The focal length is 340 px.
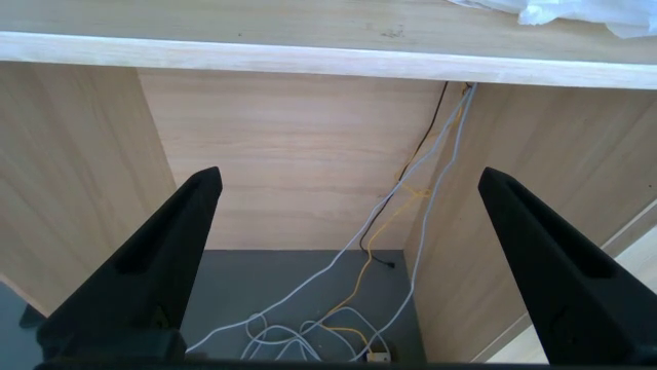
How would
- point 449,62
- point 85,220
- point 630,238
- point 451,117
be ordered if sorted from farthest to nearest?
point 451,117, point 85,220, point 630,238, point 449,62

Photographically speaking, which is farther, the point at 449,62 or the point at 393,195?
the point at 393,195

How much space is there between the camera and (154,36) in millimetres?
226

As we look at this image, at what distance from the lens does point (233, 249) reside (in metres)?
1.17

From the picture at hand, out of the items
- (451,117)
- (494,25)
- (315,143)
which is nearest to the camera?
(494,25)

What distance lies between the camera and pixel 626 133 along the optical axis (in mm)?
410

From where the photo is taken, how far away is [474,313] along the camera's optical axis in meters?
0.75

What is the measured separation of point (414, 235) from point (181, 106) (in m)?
0.77

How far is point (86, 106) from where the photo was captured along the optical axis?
0.54 m

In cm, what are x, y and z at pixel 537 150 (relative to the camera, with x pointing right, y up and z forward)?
(34.5, 7.2, 55.8)

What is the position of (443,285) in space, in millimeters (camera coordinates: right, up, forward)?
(303, -240, 892)

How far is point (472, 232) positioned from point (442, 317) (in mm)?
282

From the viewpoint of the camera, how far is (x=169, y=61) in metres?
0.23

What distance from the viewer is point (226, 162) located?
896 millimetres

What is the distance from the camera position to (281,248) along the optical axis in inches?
46.74

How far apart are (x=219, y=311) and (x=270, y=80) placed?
709mm

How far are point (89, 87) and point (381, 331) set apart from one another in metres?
0.94

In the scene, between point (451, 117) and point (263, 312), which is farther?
point (263, 312)

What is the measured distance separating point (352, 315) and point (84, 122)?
85.3 cm

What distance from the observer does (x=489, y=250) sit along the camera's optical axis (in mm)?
695

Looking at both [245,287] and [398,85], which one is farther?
[245,287]

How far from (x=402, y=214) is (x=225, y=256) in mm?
606

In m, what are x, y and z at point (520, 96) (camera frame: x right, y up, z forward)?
(0.340, 0.173, 0.596)
